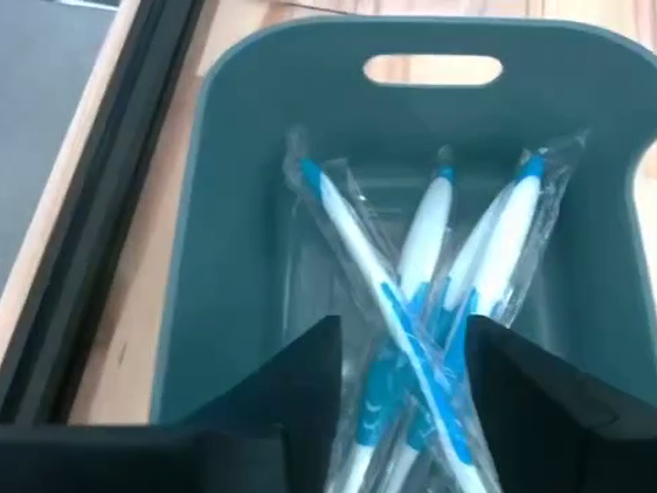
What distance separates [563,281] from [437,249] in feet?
0.194

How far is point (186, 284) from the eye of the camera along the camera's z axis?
0.123m

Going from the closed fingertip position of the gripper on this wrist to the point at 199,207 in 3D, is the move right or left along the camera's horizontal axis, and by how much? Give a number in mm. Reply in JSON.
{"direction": "left", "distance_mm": 57}

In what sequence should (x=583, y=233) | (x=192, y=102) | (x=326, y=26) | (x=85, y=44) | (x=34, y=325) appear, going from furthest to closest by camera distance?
1. (x=85, y=44)
2. (x=192, y=102)
3. (x=34, y=325)
4. (x=583, y=233)
5. (x=326, y=26)

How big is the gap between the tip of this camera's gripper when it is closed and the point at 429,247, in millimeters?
60

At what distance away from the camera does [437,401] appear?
131 millimetres

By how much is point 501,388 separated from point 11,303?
19.9 cm

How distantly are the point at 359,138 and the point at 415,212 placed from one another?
0.038 meters

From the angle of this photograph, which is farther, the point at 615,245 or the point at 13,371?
the point at 13,371

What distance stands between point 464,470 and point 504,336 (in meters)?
0.064

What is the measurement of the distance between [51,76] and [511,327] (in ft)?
4.566

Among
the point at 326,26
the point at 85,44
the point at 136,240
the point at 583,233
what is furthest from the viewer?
the point at 85,44

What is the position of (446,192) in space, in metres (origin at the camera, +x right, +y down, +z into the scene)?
(0.047, -0.021, 0.173)

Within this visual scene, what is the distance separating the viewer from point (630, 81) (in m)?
0.132

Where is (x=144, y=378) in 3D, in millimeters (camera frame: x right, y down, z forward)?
(-74, 53, 186)

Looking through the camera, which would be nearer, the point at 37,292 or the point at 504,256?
the point at 504,256

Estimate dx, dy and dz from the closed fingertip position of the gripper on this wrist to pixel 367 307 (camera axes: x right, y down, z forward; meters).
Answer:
(-0.006, 0.003, 0.057)

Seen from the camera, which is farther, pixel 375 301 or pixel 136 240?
pixel 136 240

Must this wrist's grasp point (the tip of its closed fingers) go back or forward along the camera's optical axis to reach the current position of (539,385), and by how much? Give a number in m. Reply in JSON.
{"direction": "back", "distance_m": 0.041}

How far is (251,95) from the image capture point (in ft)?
0.491

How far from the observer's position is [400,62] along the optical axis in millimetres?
224

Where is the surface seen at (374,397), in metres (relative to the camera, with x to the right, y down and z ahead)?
(0.015, 0.049, 0.143)

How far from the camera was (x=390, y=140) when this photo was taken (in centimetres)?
17.5

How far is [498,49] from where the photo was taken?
0.136 m

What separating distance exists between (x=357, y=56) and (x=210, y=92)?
0.049 meters

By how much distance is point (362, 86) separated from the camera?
0.514ft

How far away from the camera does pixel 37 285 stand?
188mm
